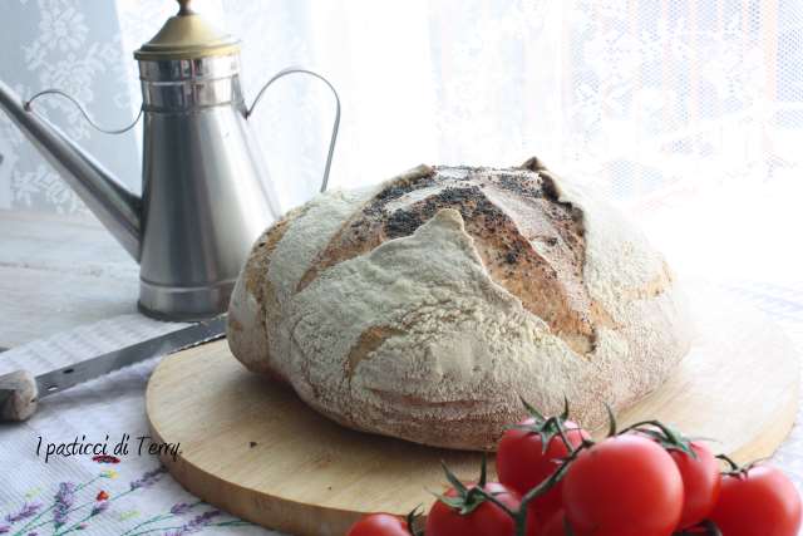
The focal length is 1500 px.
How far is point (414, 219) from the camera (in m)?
0.826
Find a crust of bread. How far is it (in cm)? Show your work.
Pixel: (458, 305)
Edges: (232, 305), (684, 305)
Span in the image = 684 − 232 = 452 px
Real span ≈ 24.0 cm
Depth = focal length × real span / span in the image = 1500 × 24.0 / 452 = 79.6 cm
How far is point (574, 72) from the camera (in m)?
1.114
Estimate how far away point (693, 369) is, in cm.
86.2
